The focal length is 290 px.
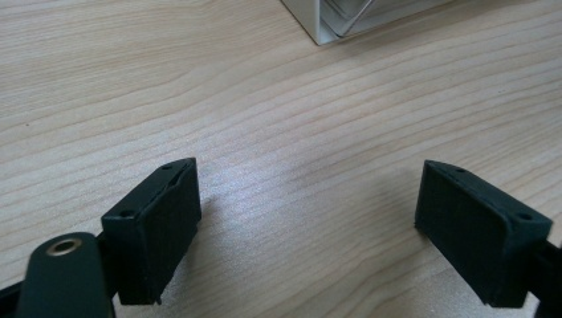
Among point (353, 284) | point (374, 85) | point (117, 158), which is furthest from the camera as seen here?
point (374, 85)

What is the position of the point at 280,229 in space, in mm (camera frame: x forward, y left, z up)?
(100, 0, -25)

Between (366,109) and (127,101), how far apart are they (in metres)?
0.105

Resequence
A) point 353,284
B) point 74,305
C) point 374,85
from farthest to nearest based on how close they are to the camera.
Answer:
point 374,85 > point 353,284 > point 74,305

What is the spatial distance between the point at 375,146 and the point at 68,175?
0.396 feet

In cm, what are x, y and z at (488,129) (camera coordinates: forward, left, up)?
(12.2, -8.9, 1.3)

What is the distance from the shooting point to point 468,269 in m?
0.067

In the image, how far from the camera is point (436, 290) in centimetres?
9.1

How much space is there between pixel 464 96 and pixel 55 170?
0.176 metres

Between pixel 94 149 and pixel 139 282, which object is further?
pixel 94 149

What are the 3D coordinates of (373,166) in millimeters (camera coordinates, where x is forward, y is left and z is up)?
(113, -37, -3)

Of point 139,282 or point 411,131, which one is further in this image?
point 411,131

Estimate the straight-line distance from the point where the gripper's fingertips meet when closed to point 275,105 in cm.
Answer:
3.6

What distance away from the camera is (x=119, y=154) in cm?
11.4

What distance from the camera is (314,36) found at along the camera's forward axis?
0.470ft

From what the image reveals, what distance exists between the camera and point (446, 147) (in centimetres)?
11.7

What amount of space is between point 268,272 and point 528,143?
11.8 centimetres

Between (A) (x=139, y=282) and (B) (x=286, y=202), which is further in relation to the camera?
(B) (x=286, y=202)

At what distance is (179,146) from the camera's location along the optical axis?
0.116m

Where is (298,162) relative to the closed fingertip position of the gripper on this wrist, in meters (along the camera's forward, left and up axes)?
(0.001, 0.003, 0.005)

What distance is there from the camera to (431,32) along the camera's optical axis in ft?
0.496

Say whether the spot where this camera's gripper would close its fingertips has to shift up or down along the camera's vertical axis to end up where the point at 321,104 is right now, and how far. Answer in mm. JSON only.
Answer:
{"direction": "up", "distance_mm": 31}

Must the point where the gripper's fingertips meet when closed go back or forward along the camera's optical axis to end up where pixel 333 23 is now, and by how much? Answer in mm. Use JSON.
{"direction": "forward", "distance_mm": 28}

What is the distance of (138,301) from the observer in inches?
2.49

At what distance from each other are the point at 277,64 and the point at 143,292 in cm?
11.1

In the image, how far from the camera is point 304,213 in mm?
103

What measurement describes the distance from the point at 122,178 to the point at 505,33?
0.199 metres
